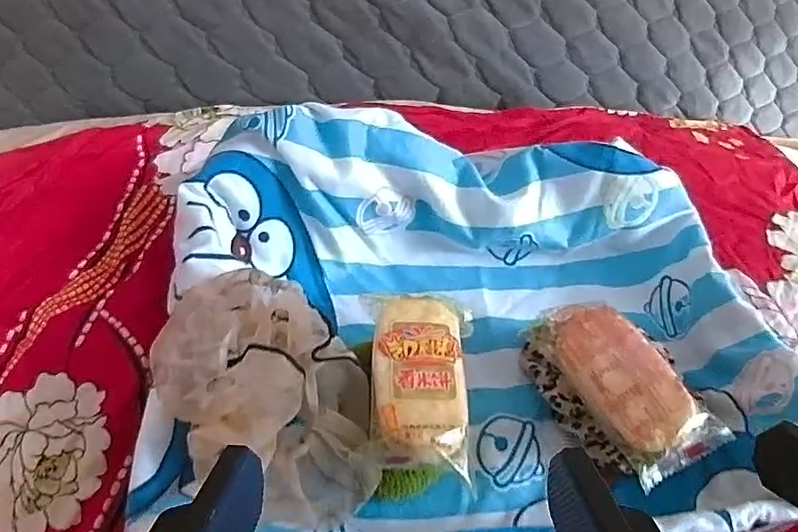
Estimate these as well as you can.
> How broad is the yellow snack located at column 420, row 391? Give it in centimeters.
3.8 centimeters
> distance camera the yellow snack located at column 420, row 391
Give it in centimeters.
22.1 centimeters
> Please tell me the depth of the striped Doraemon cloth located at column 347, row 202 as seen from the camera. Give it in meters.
0.296 meters
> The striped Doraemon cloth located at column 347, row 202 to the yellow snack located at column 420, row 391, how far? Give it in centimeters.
12.5 centimeters
